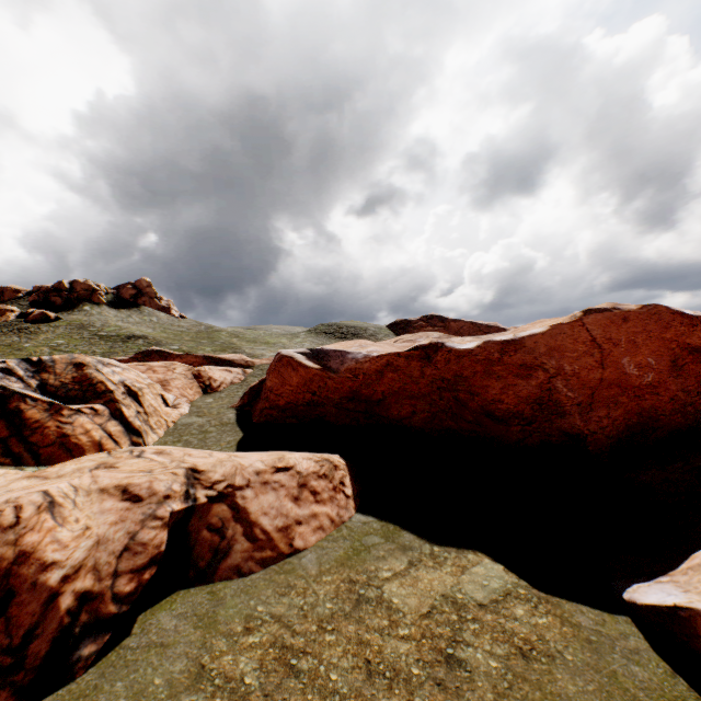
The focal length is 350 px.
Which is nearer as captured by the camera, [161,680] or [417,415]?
[161,680]

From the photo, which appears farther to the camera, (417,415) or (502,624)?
(417,415)

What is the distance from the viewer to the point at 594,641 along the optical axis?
10023mm

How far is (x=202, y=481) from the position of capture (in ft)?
44.7

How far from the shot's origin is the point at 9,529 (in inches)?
364

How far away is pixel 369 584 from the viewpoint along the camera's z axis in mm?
11938

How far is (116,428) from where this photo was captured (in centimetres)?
2072

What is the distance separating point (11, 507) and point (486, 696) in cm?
1339

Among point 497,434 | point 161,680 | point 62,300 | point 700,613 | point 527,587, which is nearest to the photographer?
point 161,680

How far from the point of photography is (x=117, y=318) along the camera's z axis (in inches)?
2488

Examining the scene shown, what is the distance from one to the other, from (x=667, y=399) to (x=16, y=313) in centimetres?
7929

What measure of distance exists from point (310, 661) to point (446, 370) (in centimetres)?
1571

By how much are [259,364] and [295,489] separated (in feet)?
95.3

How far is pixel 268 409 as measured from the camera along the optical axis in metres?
26.4

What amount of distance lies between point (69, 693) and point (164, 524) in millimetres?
4070

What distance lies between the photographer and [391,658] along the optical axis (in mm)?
9492

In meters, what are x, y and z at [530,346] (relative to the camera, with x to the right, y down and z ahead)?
(9.84, -0.21, 19.14)

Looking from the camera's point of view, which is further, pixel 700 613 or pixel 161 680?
pixel 700 613

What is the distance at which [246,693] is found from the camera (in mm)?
8500

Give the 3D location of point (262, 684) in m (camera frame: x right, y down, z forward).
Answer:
(-2.20, 8.31, 8.73)

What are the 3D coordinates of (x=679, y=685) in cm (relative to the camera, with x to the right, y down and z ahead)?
(837, 851, 891)

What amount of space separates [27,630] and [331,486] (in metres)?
10.4

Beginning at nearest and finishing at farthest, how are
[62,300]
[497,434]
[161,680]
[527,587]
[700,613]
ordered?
[161,680], [700,613], [527,587], [497,434], [62,300]
